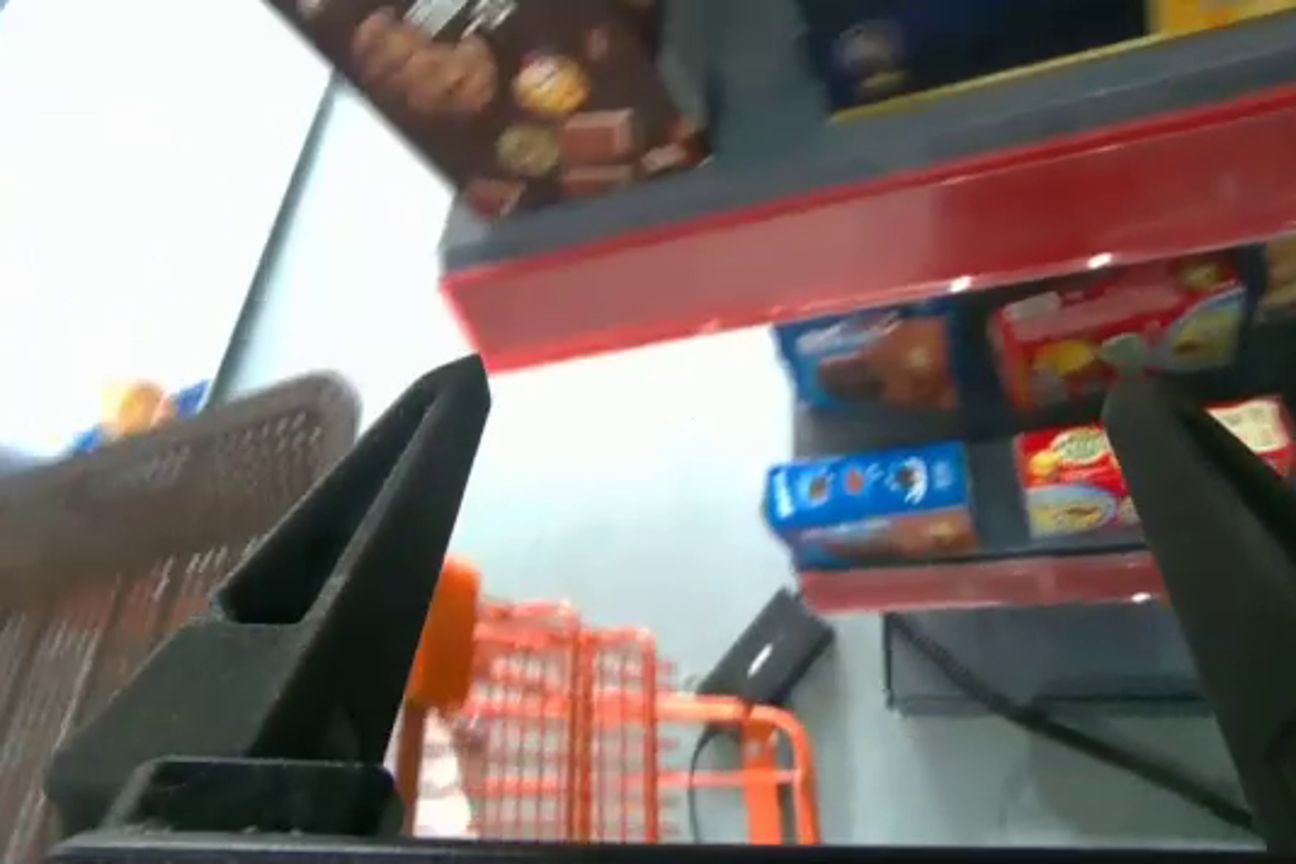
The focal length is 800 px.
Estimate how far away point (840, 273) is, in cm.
23.7
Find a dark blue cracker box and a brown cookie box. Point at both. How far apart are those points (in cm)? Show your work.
Dark blue cracker box: at (896, 42), depth: about 20.6 cm
Brown cookie box: at (515, 86), depth: about 21.7 cm
Difference in the image plane: about 10.2 cm
Depth difference = 21.7 - 20.6 = 1.1 cm
Distance = sqrt(difference in the image plane^2 + depth difference^2) = sqrt(10.2^2 + 1.1^2) = 10.3 cm
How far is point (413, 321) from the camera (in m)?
1.683
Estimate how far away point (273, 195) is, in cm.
206.7
